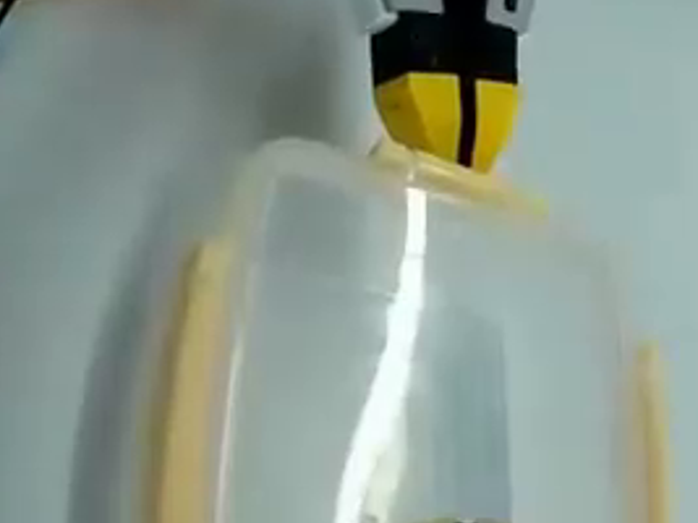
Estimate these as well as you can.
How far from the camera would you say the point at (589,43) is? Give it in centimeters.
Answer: 40.1 cm
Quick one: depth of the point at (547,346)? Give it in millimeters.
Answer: 251 mm
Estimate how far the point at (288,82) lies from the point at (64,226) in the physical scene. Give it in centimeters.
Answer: 13.2 cm
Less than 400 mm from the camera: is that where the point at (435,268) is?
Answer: yes
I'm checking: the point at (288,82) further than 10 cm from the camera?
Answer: yes
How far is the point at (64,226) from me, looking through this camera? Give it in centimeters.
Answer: 20.2 cm
